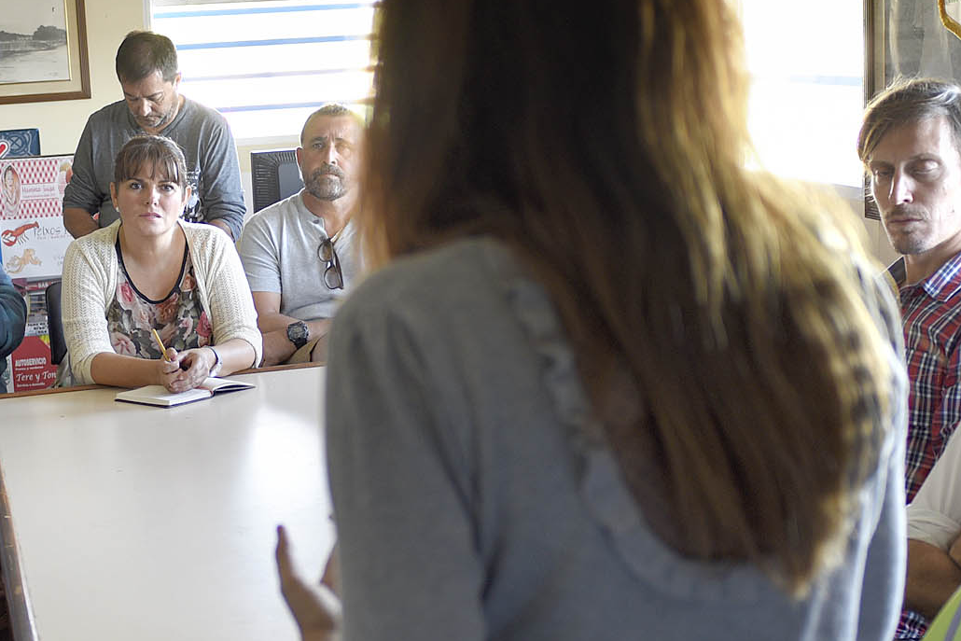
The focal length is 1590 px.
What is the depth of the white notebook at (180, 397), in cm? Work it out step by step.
Edge pixels: (115, 401), (253, 382)
True span ≈ 30.8 cm
Apparent span = √((253 - 115)² + (401 - 382)²) = 139 px
Distance = focal length × true span / apparent span = 1590 × 30.8 / 139 = 352.3 cm
